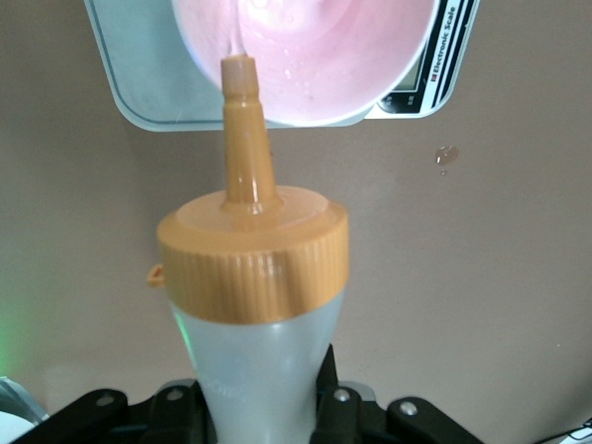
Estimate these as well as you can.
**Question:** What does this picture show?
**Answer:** A black gripper holds a translucent squeeze bottle with an orange nozzle cap, its tip over a pale bowl resting on an electronic scale.

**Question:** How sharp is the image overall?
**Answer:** It is somewhat soft and slightly blurry, though the main objects are still clear.

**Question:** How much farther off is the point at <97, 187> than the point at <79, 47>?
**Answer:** 63 millimeters

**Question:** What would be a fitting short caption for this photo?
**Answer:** Squeeze bottle over a bowl on a scale

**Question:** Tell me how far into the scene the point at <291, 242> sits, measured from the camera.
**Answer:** 84 millimeters

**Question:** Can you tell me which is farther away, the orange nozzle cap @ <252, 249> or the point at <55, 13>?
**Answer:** the point at <55, 13>

